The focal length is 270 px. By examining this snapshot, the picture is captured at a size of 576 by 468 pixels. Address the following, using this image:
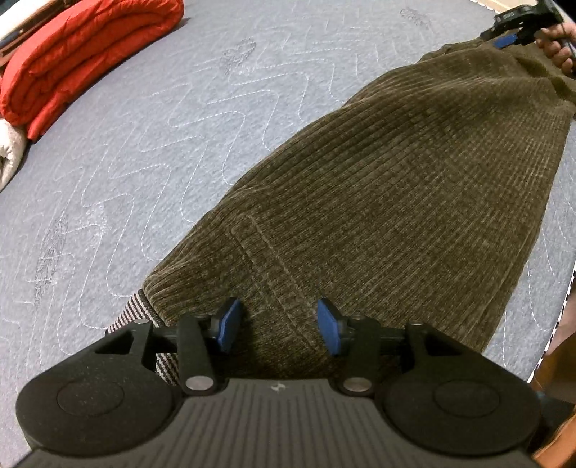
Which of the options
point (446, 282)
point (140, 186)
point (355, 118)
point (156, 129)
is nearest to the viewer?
point (446, 282)

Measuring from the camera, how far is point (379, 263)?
140mm

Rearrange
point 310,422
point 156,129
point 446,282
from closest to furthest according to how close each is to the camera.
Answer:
point 310,422 → point 446,282 → point 156,129

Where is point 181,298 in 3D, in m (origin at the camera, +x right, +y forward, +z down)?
(-0.054, 0.136, 0.031)

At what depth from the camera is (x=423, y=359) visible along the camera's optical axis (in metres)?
0.066

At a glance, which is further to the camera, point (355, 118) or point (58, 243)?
point (58, 243)

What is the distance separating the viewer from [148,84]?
342 millimetres

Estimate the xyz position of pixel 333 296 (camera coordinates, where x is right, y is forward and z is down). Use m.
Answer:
(0.027, 0.136, 0.029)

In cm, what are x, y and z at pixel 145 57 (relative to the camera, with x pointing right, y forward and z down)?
(-29.4, 42.5, -39.6)

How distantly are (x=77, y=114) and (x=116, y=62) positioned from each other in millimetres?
198

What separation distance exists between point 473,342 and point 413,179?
106 millimetres

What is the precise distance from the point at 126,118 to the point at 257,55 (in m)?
0.202

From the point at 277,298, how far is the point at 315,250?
0.033 metres

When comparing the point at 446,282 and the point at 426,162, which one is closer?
the point at 446,282

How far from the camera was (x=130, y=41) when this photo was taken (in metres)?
0.449

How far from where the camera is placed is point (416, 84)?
6.77 inches

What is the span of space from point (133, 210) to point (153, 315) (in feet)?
0.418

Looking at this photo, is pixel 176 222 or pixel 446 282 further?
pixel 176 222

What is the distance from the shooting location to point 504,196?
143 mm

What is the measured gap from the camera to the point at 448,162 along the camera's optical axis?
160 mm

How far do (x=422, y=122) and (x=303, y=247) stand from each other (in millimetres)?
134

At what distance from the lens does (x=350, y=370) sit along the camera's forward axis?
0.066m

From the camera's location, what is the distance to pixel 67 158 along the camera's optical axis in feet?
1.021
